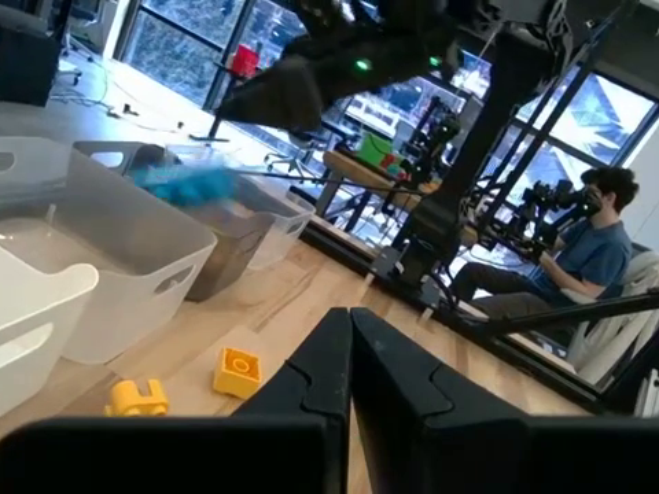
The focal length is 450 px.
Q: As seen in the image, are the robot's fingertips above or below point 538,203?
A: below
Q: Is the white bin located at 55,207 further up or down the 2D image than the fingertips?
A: up
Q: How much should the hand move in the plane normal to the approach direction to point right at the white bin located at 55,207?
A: left by 263 millimetres and down by 52 millimetres
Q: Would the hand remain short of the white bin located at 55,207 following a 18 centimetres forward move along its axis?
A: yes
